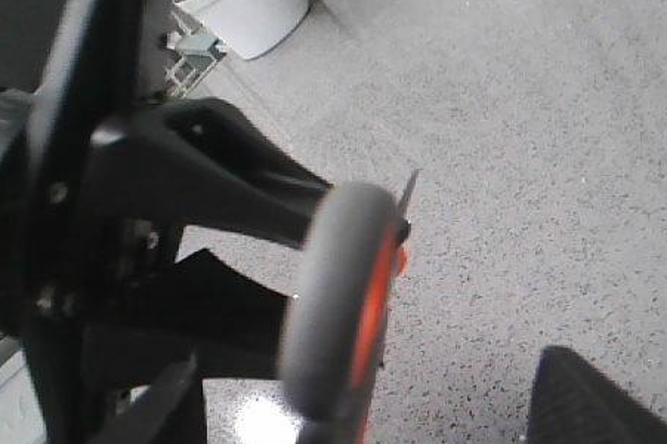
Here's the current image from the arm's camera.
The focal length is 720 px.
Input: What distance lies between the scissors handle at [342, 301] and the tips of the gripper, in cm? Reply in plain English.
Output: The Euclidean distance from the gripper fingertips to the scissors handle at [342, 301] is 1.9 cm.
